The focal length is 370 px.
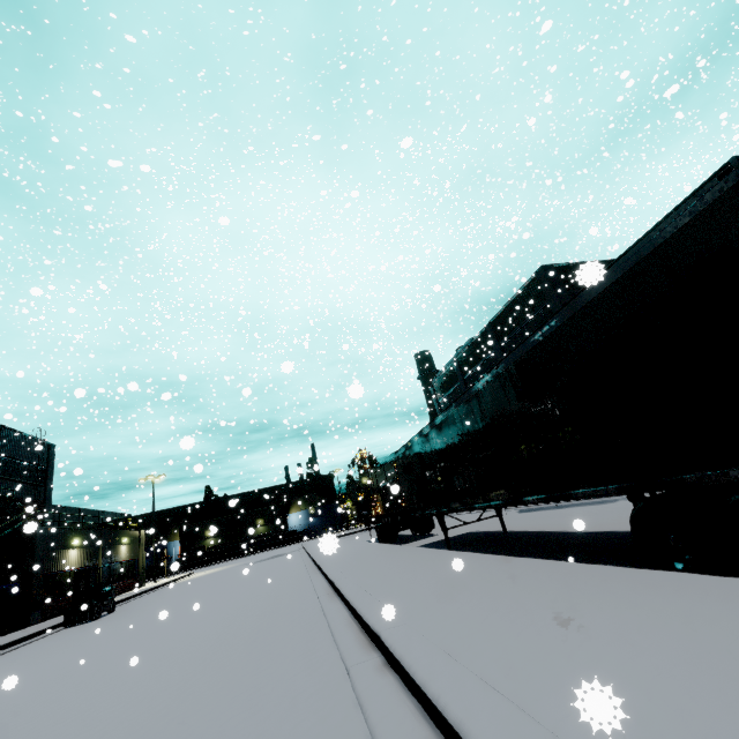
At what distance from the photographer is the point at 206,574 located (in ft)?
108

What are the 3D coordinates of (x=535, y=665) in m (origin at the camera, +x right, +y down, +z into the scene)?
(1.16, 2.08, 2.60)

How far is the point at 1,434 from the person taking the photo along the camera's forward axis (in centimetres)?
3075

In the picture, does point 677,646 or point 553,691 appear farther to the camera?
point 677,646

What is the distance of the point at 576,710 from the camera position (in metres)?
2.00

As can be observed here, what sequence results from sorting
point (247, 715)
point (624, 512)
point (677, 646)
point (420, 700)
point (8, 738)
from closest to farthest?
point (677, 646)
point (420, 700)
point (247, 715)
point (8, 738)
point (624, 512)

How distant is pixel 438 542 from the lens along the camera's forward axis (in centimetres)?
1570

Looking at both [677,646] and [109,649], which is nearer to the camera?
[677,646]

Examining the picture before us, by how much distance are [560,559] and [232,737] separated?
21.9 ft

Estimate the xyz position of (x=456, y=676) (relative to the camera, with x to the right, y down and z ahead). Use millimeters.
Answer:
(624, 2194, 2645)

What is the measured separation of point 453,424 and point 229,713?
7988 mm

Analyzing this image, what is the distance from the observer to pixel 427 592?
17.8 feet

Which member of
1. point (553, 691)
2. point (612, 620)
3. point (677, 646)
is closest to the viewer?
point (553, 691)

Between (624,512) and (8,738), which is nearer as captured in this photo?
(8,738)

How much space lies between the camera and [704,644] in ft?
7.63

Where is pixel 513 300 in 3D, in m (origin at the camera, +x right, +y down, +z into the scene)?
(12.05, -5.76, 30.98)

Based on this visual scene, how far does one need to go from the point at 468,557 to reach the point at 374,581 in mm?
1956

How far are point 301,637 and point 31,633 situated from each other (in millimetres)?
16767

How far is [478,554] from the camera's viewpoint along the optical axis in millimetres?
7477

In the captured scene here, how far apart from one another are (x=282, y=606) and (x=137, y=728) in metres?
5.15

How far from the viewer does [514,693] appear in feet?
7.59

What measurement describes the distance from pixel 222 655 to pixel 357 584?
2.58 metres

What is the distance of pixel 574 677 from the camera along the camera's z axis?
2.33m
